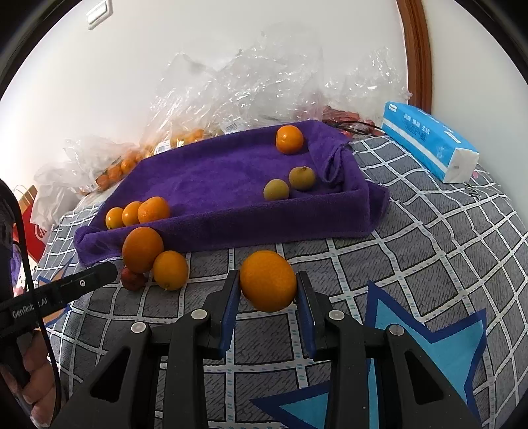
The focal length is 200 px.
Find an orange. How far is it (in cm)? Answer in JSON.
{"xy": [267, 280], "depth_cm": 10.1}
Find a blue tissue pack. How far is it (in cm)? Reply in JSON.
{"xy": [429, 145], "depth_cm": 18.5}
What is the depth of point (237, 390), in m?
0.088
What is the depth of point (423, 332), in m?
0.089
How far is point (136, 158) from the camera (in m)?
0.397
